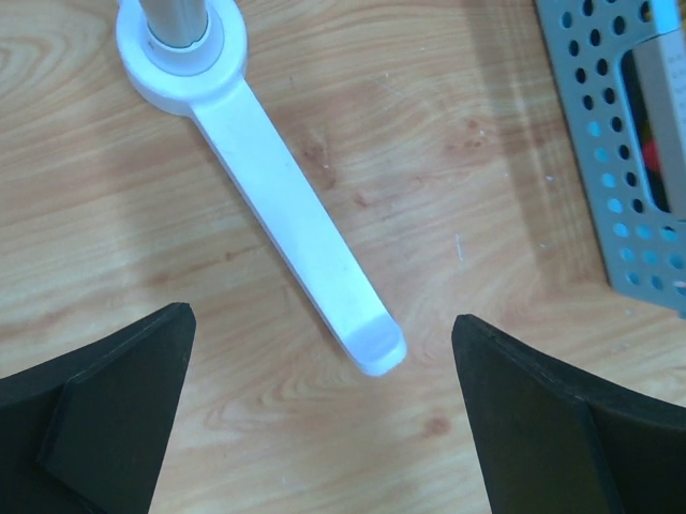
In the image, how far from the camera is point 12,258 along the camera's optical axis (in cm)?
21.7

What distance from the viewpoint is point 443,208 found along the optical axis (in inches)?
10.44

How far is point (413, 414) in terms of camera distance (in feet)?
0.897

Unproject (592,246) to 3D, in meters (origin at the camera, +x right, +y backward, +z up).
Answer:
(0.152, -0.289, 0.006)

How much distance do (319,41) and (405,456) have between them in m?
0.239

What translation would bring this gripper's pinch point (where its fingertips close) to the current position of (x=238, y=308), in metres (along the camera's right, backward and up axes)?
(-0.048, -0.096, -0.008)

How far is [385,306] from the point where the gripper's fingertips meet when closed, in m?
0.119

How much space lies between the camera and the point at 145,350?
0.110 metres

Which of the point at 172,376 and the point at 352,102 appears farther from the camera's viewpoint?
the point at 352,102

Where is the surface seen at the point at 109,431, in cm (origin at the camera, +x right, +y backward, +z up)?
(-4.8, -9.2, -3.6)

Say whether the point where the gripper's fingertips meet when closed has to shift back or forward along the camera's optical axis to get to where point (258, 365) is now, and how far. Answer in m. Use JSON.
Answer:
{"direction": "forward", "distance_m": 0.101}

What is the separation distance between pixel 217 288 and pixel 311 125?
99 millimetres

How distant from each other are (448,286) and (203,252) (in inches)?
5.47

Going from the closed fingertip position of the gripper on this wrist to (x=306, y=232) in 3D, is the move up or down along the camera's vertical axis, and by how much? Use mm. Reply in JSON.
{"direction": "up", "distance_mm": 32}

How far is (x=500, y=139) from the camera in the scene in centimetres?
26.9

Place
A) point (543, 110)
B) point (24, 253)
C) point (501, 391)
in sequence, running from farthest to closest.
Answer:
point (543, 110) → point (24, 253) → point (501, 391)

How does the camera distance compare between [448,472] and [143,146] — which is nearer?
[143,146]

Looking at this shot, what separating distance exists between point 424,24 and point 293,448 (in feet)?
0.805

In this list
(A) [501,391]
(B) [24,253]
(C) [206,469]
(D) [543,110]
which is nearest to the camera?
(A) [501,391]

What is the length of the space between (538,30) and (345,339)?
206 mm

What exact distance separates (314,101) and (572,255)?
0.590 feet

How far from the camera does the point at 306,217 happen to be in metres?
0.227

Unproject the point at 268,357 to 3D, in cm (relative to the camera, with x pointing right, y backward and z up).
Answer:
(-4.1, -25.1, -5.5)

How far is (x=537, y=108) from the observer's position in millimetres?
272

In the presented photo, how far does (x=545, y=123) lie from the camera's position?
0.274 meters

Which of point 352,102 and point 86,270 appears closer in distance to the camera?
point 86,270

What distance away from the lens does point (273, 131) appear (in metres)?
0.220
